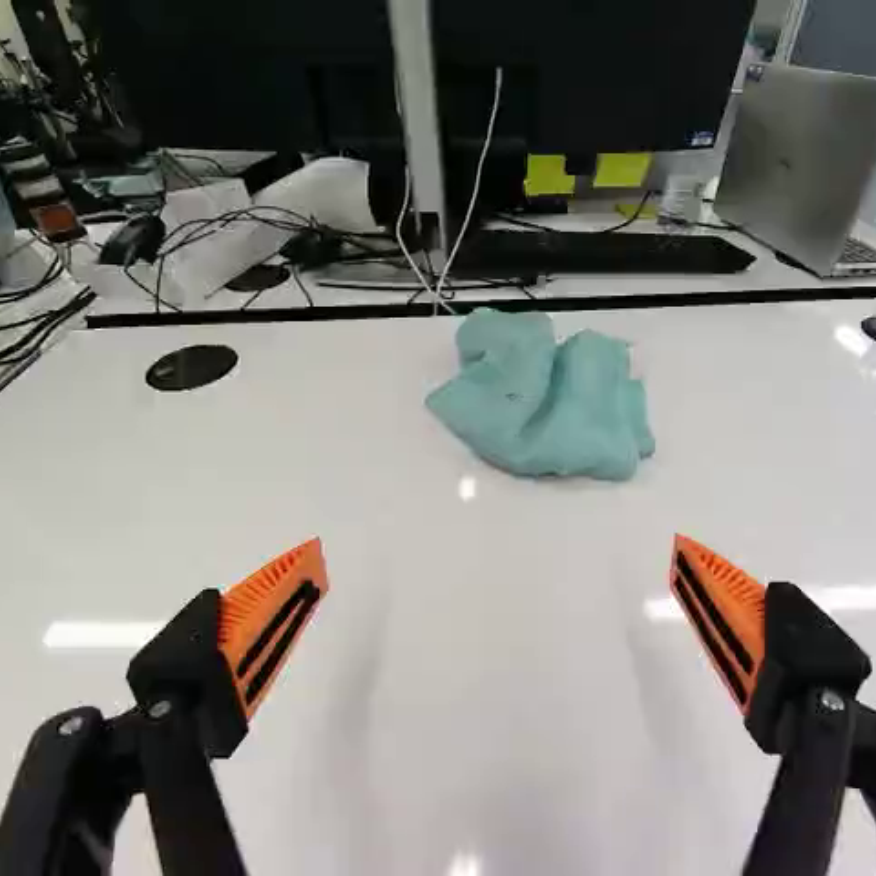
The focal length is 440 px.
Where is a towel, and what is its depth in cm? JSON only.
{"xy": [552, 407], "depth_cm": 37.8}
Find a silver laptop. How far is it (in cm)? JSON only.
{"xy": [818, 154], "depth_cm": 58.5}
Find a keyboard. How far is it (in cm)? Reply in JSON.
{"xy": [608, 252], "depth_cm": 63.4}
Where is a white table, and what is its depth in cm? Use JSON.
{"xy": [446, 721], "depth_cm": 22.3}
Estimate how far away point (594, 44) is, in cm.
48.2
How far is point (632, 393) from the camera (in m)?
0.424
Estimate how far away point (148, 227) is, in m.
0.508
